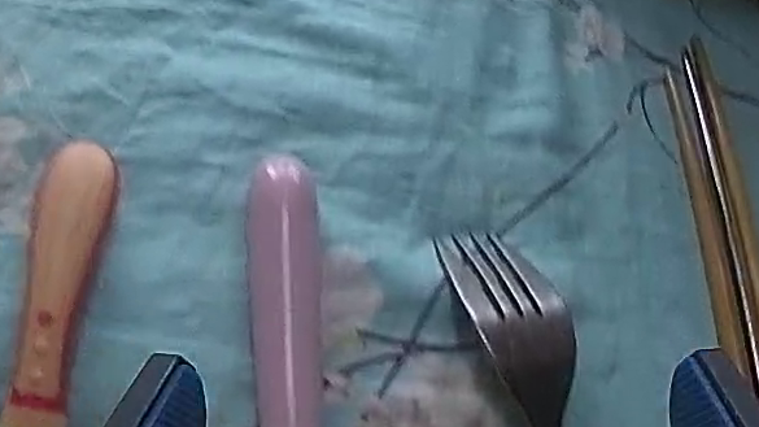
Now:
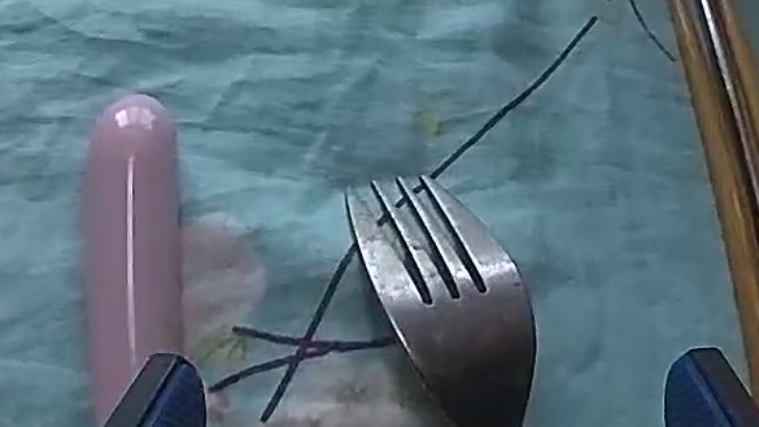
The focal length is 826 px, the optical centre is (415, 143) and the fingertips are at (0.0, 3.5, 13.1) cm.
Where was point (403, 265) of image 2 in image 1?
[483, 293]
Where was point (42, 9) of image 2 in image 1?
[201, 80]
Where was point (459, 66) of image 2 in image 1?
[517, 155]
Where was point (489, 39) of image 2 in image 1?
[539, 136]
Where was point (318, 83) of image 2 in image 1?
[413, 160]
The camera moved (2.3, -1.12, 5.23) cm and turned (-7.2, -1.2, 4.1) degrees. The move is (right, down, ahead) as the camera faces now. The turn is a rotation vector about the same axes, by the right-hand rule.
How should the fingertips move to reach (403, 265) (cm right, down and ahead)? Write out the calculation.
Same point in image 1: (483, 293)
Lens distortion: small
With the camera's turn undone = (483, 293) rotated by (7.2, 1.2, -4.1) degrees = (506, 182)
Shift in x = 506 - 403 = 103 px
Pixels from centre = 506 - 415 = 91 px
Depth = (focal length * move right - pixels from centre * move ahead) / shift = (826 * 2.3 - 91 * 5.23) / 103 = (1899.8 - 475.93) / 103 = 1423.87 / 103 = 13.8 cm
Right of the camera = (x - centre x) * depth / focal length = (403 - 415) * 13.8 / 826 = -0.2 cm
Down from the camera = (y - centre y) * depth / focal length = (265 - 143) * 13.8 / 826 = 2.0 cm
Offset = (right, down, depth) - fingertips = (-0.2, 2.0, 13.8) - (0.0, 3.5, 13.1) = (-0.2, -1.5, 0.7) cm
If I closed now, would that point be between the fingertips? maybe
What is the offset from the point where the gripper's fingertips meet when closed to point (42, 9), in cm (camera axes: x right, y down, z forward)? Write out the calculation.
Same point in image 1: (201, 80)
Lens distortion: too large to triangulate
Depth ~ 15.5 cm
Right of the camera ~ -7.6 cm
Down from the camera ~ -2.7 cm
Offset = (right, down, depth) - fingertips = (-7.6, -2.7, 15.5) - (0.0, 3.5, 13.1) = (-7.6, -6.2, 2.4) cm
If I closed now, would that point be between the fingertips? no
